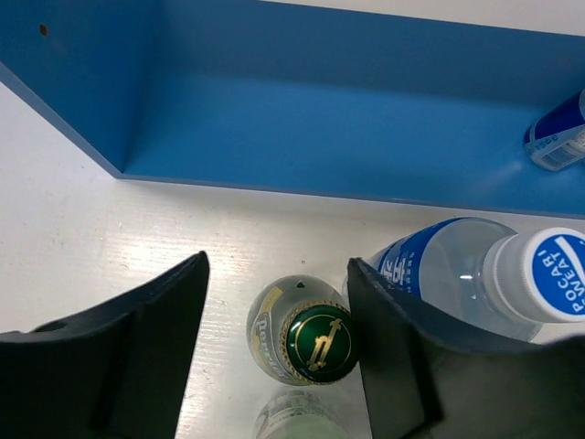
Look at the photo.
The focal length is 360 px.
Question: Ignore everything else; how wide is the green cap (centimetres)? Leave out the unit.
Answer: 2.5

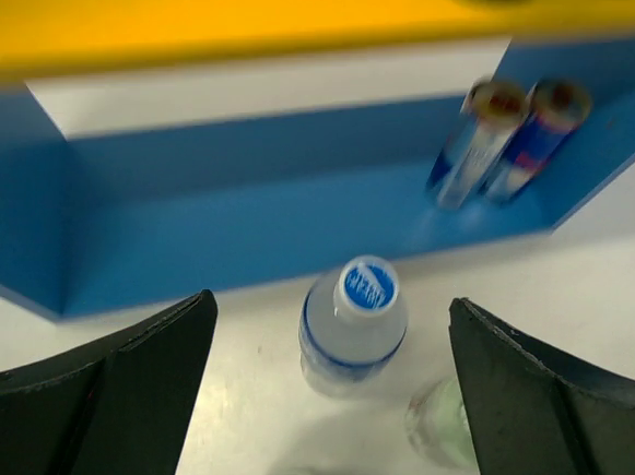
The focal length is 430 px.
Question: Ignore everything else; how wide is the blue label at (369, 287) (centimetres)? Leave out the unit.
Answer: 2.4

